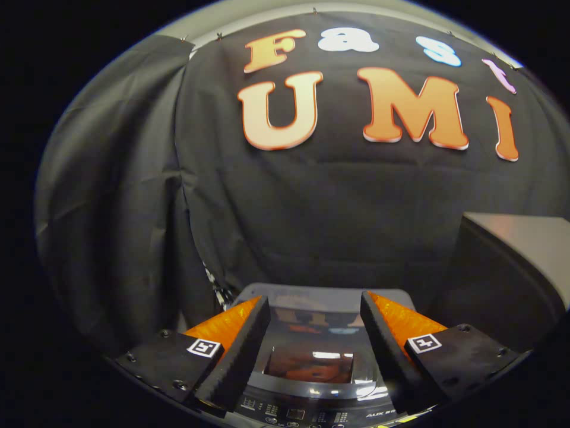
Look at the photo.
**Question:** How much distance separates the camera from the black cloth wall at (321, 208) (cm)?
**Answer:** 43.3 centimetres

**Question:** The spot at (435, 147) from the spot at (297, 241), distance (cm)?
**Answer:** 43.5 centimetres

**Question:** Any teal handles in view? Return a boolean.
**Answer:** false

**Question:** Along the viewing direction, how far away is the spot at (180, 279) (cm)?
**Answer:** 55.9 centimetres

